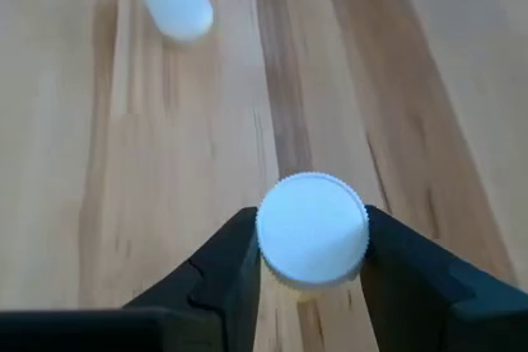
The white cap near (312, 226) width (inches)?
1.0 in

